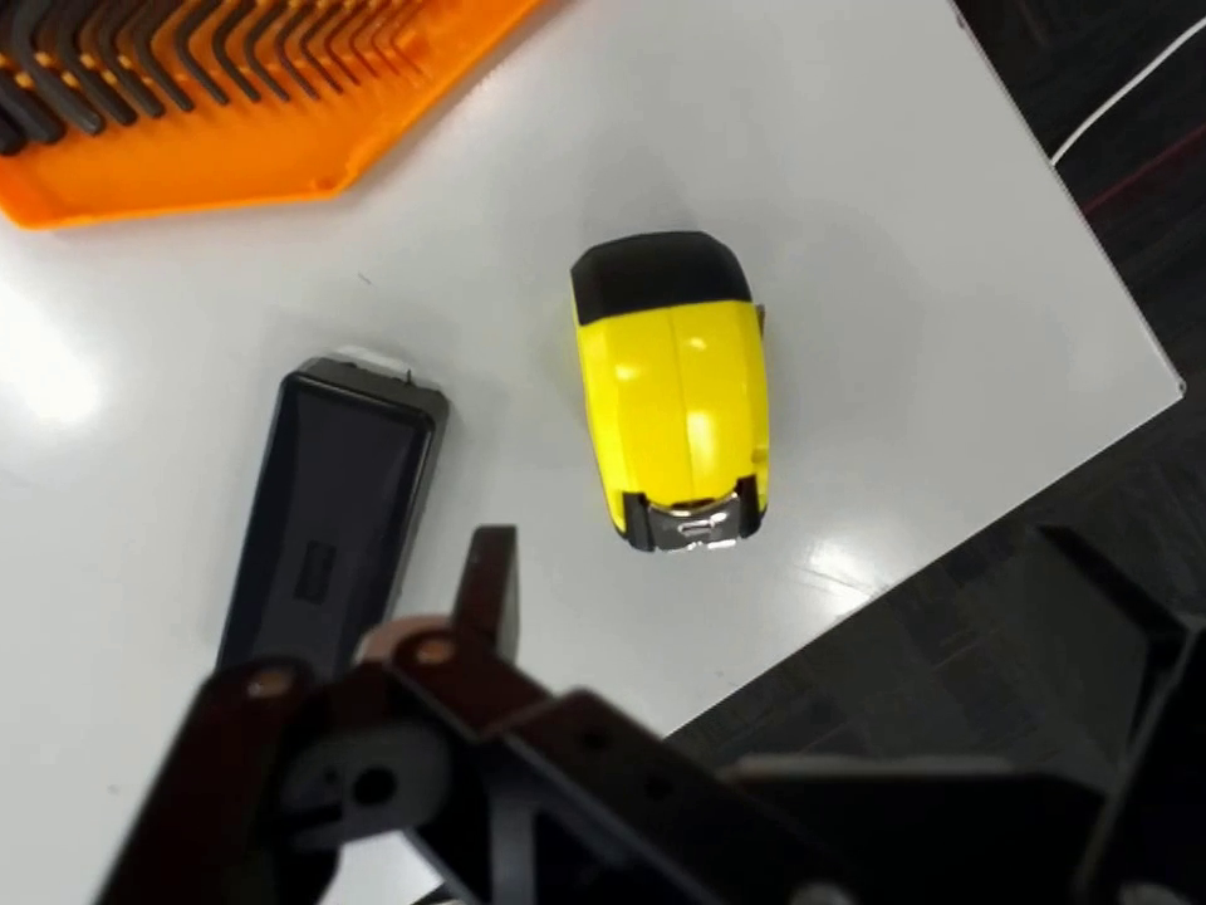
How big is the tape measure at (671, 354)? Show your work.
Actual size: about 8.5 cm
Endpoints: (662, 233), (686, 549)
Size in pixels = sqrt((686 - 662)^2 + (549 - 233)^2) = 317 px
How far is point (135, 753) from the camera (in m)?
0.343
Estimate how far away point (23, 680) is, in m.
0.335
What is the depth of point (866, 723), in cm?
154.3
